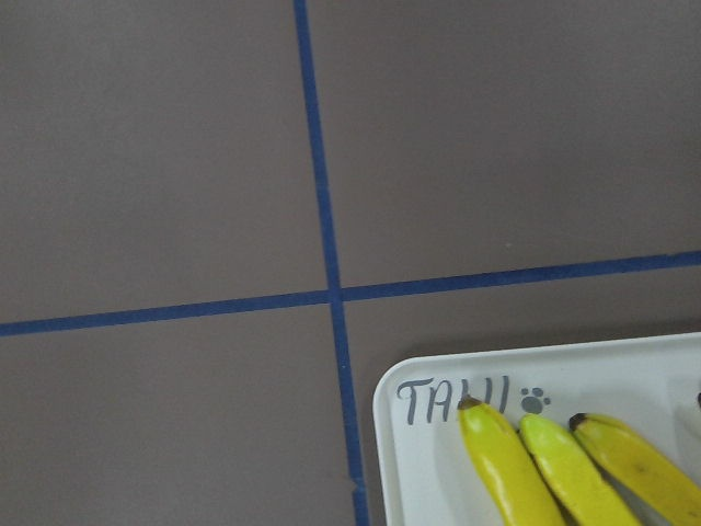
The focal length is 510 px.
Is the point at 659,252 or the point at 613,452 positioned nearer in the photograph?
the point at 613,452

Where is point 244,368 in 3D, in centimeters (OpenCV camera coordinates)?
(-7.9, 7.6, 37.8)

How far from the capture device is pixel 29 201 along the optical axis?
1.324 ft

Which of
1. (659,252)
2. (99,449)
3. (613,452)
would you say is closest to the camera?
(613,452)

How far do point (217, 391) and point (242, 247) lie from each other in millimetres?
109

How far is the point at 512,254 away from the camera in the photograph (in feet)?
1.187

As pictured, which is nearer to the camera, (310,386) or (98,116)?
(310,386)

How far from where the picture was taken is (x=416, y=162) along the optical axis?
1.223 feet

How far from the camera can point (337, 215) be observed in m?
0.377

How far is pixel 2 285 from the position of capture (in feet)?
1.318

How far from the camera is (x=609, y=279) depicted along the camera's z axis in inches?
13.95

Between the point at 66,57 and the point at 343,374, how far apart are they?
0.334 metres

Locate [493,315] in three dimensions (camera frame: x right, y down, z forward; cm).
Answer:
(10.1, 3.5, 36.1)

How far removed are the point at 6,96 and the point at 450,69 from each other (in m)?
0.355

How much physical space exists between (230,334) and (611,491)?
0.909 ft

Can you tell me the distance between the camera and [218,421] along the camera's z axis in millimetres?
378

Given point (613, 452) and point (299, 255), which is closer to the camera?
point (613, 452)

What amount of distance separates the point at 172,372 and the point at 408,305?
183 millimetres

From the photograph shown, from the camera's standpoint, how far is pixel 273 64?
389 mm

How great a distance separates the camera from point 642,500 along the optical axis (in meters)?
0.329

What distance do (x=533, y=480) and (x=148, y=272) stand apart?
0.308 metres

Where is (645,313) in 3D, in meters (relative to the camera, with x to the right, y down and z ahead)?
(0.203, 0.033, 0.351)

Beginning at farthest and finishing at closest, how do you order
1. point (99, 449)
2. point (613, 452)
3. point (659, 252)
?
point (99, 449) > point (659, 252) > point (613, 452)
